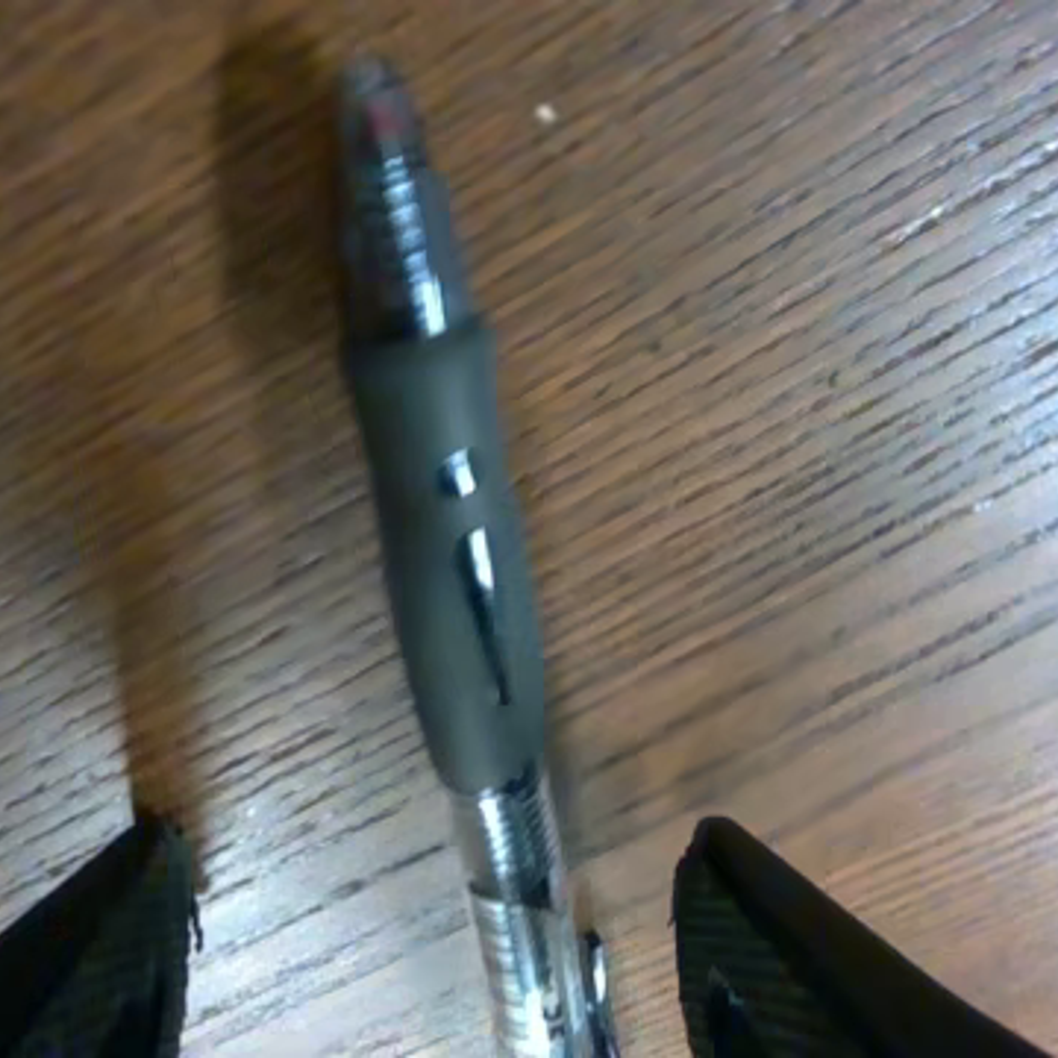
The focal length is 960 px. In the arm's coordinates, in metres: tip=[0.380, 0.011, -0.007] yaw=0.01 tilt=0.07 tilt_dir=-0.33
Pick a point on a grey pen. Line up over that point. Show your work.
Grey pen: at (421, 342)
Going straight down, the gripper lands at: (441, 853)
Offset right in the picture ≈ -0.001 m
Offset up in the picture ≈ 0.054 m
Picture right, in the arm's axes = (cos(yaw), sin(yaw)) = (cos(0.01), sin(0.01)) = (1.000, 0.010)
Picture up, in the arm's axes = (-sin(yaw), cos(yaw)) = (-0.010, 1.000)
Move = offset right × picture right + offset up × picture up = -0.001 × (1.000, 0.010) + 0.054 × (-0.010, 1.000) = (-0.002, 0.054) m
Target = tip + move = (0.380, 0.011) + (-0.002, 0.054) = (0.378, 0.065) m
Length of the move = √((-0.002)² + 0.054²) = 0.054 m
Lined up before moving (within 0.02 m)? 0.054 ≥ 0.02, so no
